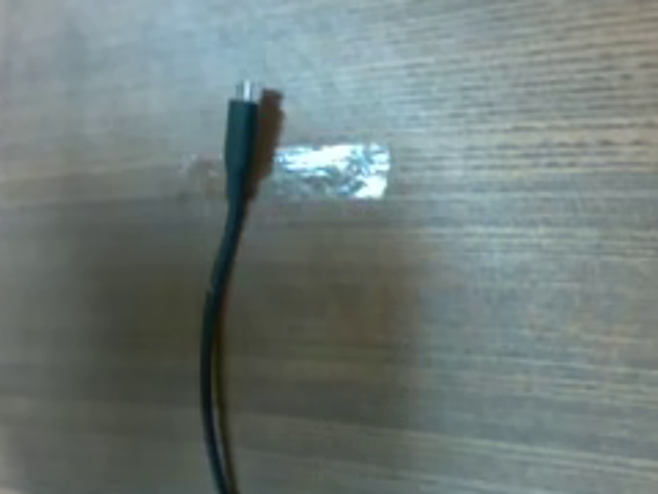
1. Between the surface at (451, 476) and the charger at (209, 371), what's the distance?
about 10.0 centimeters
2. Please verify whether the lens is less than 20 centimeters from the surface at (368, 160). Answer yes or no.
no
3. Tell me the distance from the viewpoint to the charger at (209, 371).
about 32.5 centimeters
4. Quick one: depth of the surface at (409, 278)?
about 28.3 centimeters
